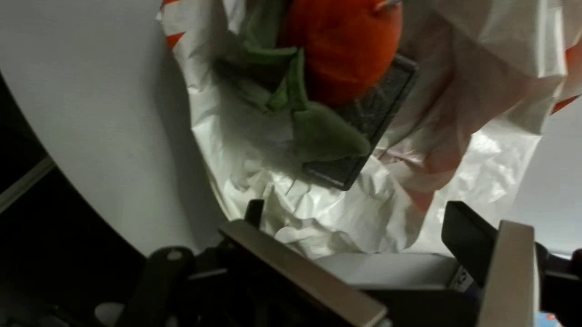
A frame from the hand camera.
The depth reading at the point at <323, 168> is 31.0cm.
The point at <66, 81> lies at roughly 34.6cm from the camera.
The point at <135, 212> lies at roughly 45.6cm from the camera.
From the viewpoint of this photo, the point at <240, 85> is 27.5cm away.
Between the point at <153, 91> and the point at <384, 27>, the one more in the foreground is the point at <384, 27>.
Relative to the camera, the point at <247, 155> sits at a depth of 33.1cm.
